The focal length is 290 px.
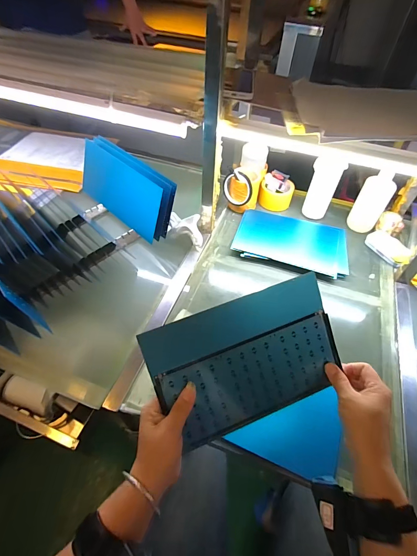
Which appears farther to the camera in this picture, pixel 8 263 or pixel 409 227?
pixel 409 227

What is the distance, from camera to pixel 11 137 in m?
1.055

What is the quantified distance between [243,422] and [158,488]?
0.443 ft

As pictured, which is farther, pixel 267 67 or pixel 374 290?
pixel 267 67

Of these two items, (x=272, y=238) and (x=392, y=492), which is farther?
(x=272, y=238)

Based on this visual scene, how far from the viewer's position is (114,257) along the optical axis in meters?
0.691

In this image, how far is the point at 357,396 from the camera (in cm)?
37.3

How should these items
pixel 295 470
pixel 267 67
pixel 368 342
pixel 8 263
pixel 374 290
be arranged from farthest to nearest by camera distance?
pixel 267 67 > pixel 374 290 > pixel 368 342 > pixel 8 263 > pixel 295 470

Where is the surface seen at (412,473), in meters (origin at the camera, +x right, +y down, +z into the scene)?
(0.324, 0.312, 0.465)

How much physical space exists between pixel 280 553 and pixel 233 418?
349 millimetres

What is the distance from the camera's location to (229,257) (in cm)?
75.1

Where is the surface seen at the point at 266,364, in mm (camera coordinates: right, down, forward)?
(79, 119, 402)

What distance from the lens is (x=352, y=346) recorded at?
0.623 metres

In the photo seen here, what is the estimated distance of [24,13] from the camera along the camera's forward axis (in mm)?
1517

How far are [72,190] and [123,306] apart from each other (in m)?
0.415

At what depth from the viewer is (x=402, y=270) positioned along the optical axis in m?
0.702

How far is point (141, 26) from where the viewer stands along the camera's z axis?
1428 mm

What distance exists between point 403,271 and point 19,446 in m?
1.363

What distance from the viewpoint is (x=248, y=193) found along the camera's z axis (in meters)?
0.792

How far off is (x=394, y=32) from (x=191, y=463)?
8.511ft

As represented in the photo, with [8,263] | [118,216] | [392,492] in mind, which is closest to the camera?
[392,492]

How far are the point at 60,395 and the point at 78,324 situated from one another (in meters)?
0.141

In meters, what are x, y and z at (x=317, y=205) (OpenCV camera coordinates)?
(0.314, -0.208, 0.840)
